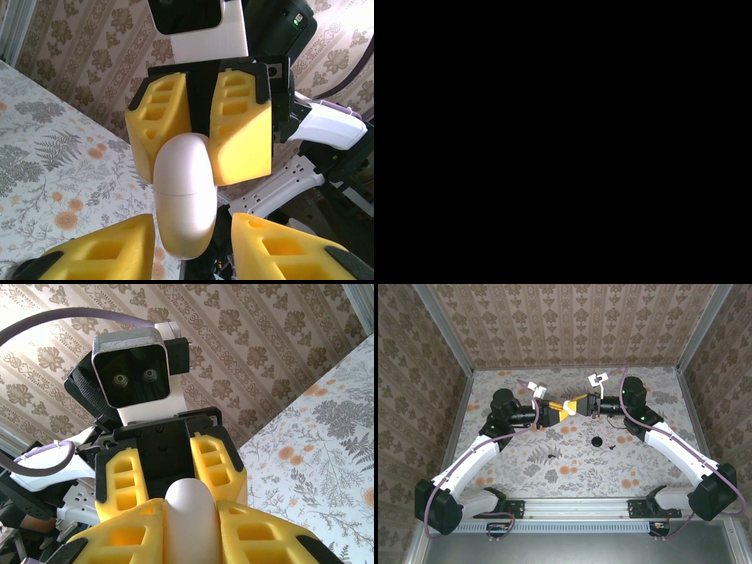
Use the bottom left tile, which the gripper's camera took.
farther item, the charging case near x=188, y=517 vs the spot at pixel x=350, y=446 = The spot at pixel x=350, y=446
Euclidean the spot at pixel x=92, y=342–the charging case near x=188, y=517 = 65 centimetres
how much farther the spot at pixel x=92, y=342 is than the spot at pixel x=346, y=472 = 19 centimetres
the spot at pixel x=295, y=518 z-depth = 44 centimetres
